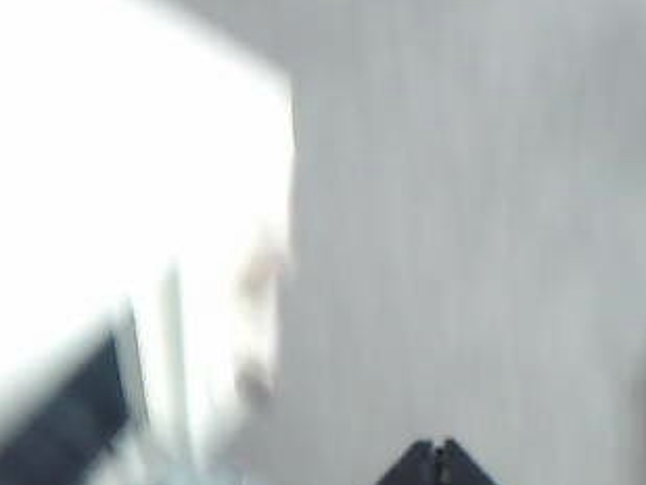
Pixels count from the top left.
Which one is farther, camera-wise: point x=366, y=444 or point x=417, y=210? point x=417, y=210
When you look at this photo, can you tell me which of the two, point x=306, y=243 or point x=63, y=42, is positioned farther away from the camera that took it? point x=306, y=243
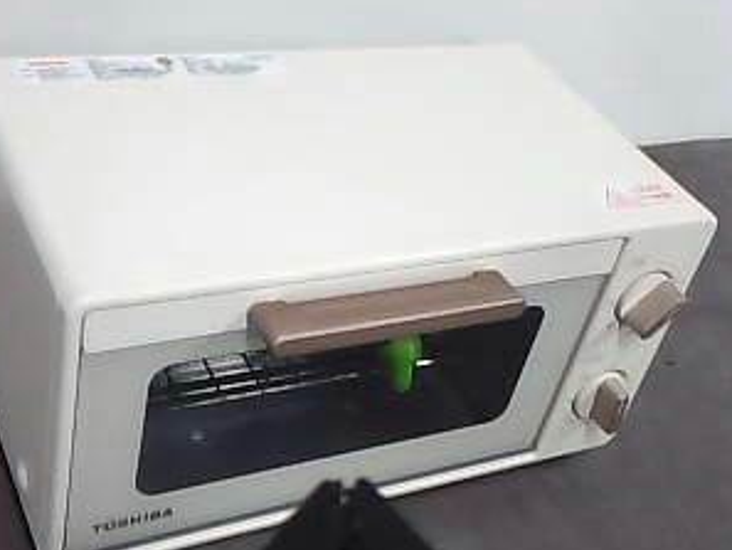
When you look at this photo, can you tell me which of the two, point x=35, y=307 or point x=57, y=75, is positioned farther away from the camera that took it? point x=57, y=75
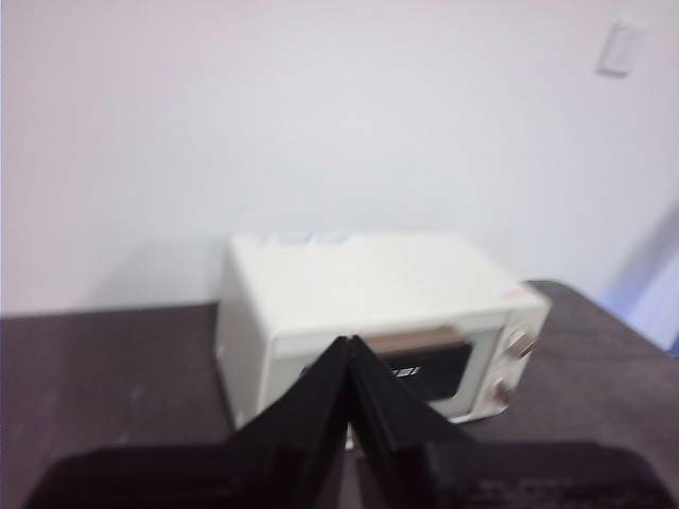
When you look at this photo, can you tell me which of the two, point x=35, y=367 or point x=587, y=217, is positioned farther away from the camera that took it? point x=587, y=217
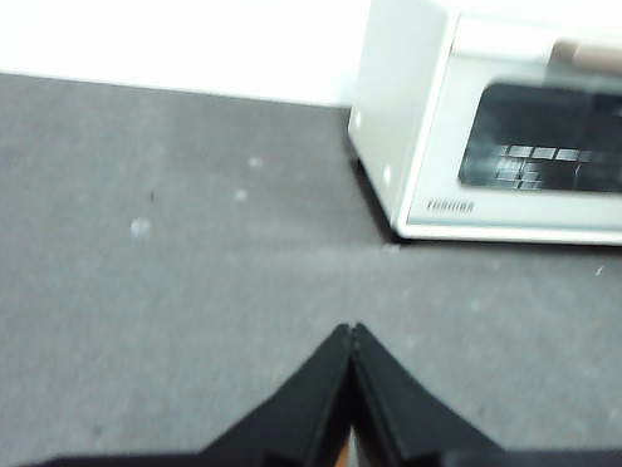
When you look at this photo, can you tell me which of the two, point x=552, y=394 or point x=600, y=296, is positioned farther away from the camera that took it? point x=600, y=296
